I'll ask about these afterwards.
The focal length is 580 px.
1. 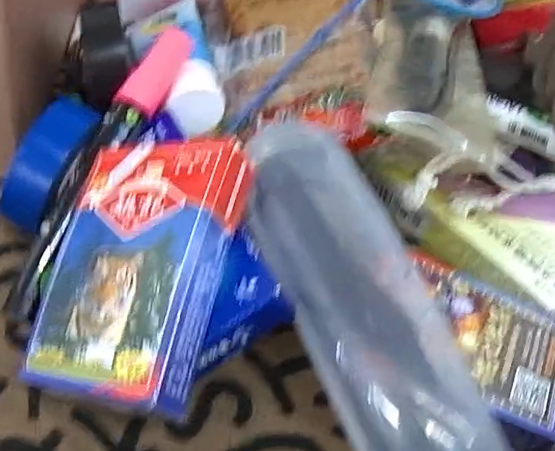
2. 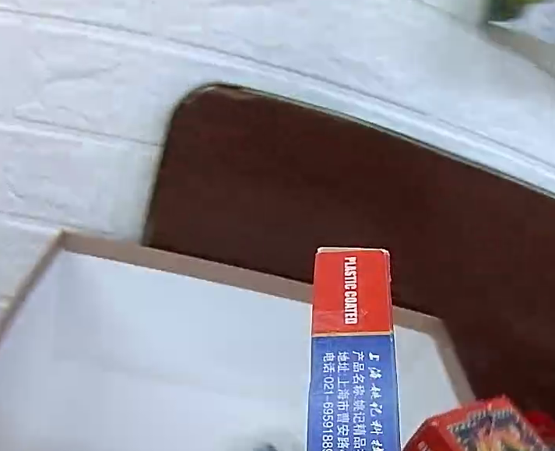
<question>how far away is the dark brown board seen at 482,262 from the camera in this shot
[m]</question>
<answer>Approx. 0.442 metres</answer>
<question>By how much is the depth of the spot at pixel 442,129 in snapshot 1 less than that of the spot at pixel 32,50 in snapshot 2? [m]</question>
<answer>0.141 metres</answer>
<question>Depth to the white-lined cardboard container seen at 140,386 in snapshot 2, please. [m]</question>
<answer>Approx. 0.463 metres</answer>
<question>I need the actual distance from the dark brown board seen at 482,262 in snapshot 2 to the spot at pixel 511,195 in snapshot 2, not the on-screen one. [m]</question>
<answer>Approx. 0.060 metres</answer>
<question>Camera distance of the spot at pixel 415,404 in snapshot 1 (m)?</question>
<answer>Approx. 0.168 metres</answer>
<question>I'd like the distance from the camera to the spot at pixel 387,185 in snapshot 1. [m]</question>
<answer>Approx. 0.290 metres</answer>
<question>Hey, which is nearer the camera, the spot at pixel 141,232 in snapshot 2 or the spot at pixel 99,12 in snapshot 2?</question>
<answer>The spot at pixel 99,12 in snapshot 2</answer>
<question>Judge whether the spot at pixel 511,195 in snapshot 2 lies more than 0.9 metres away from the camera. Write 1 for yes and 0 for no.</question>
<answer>0</answer>
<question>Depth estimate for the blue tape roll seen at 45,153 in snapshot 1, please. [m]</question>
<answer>Approx. 0.213 metres</answer>
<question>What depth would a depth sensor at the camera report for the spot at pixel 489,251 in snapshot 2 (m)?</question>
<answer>Approx. 0.438 metres</answer>
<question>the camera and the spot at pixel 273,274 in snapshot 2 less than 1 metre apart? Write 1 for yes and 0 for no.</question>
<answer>1</answer>
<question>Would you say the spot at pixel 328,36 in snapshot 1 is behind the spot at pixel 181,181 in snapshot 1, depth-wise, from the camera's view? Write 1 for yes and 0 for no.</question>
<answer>1</answer>
